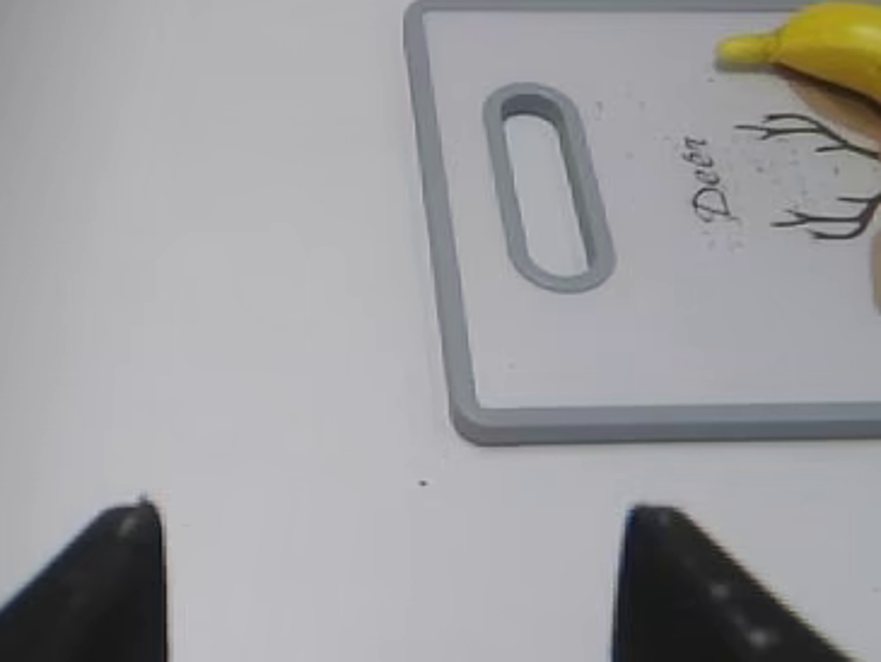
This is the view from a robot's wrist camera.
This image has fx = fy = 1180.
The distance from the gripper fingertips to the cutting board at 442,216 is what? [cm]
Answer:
33.9
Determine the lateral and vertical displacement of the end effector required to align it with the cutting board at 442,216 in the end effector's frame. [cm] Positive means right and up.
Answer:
[2.4, -6.3]
